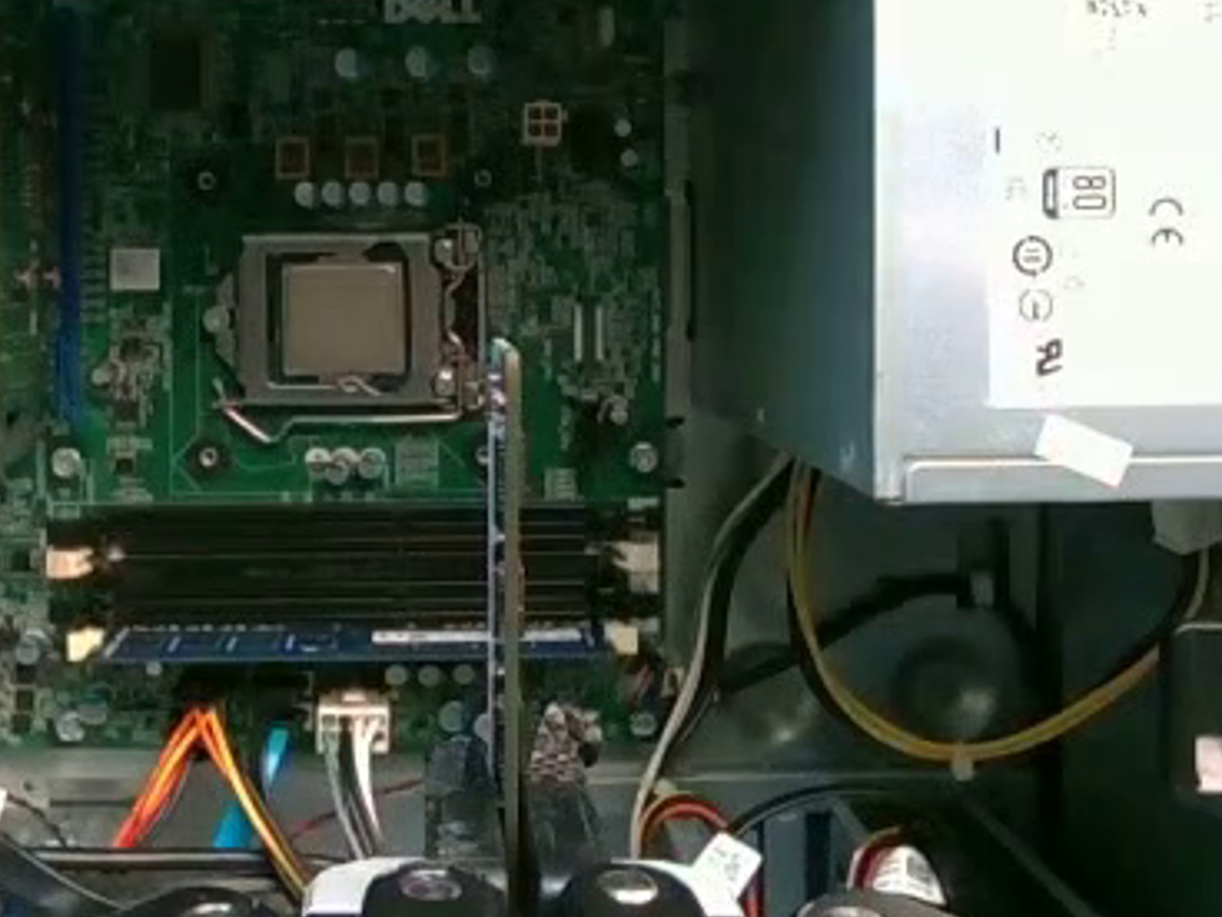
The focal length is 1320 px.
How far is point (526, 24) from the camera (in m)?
0.358
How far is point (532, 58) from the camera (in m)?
0.358
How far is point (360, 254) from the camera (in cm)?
35.4
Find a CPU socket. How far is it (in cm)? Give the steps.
Pixel: (333, 320)
Opposite edges: (210, 317), (483, 317)
Size in the image = 483 - 210 = 273 px
Real size ≈ 7.3 cm
Distance = focal length × real size / size in the image = 1320 × 7.3 / 273 = 35.3 cm
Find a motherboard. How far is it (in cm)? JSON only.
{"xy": [164, 227], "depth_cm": 35.8}
